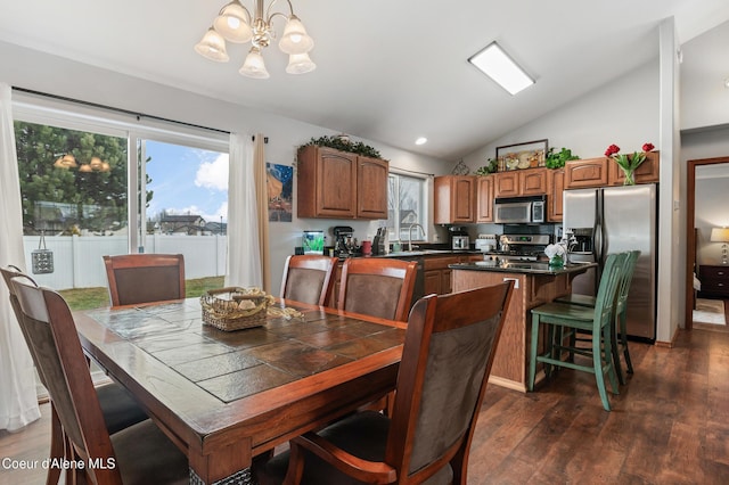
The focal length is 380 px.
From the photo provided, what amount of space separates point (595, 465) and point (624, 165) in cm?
351

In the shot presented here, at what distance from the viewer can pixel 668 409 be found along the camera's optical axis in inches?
98.3

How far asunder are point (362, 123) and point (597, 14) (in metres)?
2.56

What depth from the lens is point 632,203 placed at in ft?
13.4

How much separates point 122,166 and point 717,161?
6.28 metres

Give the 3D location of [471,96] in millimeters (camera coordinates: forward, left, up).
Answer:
(4586, -1301, 1787)

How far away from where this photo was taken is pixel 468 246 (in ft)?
20.9

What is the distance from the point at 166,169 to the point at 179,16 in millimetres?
1270

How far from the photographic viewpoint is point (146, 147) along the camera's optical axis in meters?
3.16

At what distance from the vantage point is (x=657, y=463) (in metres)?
1.90

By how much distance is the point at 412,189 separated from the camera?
20.0ft

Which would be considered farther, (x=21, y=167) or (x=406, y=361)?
(x=21, y=167)

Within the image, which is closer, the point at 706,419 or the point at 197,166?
the point at 706,419

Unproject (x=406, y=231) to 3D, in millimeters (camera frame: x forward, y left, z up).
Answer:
(5934, -657, 171)

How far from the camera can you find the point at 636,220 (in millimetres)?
4059

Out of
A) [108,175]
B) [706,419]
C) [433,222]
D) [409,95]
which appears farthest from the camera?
[433,222]

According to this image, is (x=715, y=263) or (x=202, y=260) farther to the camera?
(x=715, y=263)

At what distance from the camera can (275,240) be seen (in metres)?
3.96

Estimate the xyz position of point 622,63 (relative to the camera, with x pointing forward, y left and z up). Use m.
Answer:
(4.60, -3.16, 2.20)

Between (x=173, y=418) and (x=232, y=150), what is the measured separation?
3072 millimetres

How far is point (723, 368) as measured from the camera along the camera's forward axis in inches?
129

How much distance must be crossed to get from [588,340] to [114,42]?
490 cm

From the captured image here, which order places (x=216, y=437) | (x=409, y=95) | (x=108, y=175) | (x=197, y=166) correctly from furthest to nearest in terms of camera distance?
(x=409, y=95), (x=197, y=166), (x=108, y=175), (x=216, y=437)
